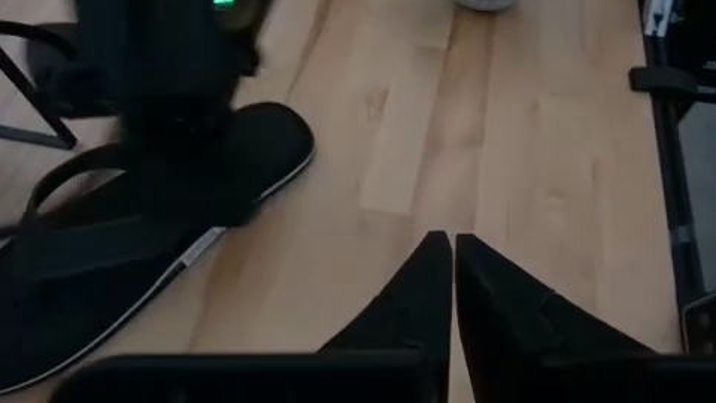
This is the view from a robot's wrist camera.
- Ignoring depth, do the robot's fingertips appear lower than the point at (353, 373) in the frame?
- No.
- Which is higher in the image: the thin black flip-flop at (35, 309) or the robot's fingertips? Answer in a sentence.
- The robot's fingertips are higher in the image.
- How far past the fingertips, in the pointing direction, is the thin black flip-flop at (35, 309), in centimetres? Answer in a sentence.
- Moving straight along its axis, the tool tip reaches the level of the thin black flip-flop at (35, 309) after 18.1 centimetres.
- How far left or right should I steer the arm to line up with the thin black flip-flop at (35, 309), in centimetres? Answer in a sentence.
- Laterally, the thin black flip-flop at (35, 309) lies away from the gripper tips by 26.8 centimetres left.
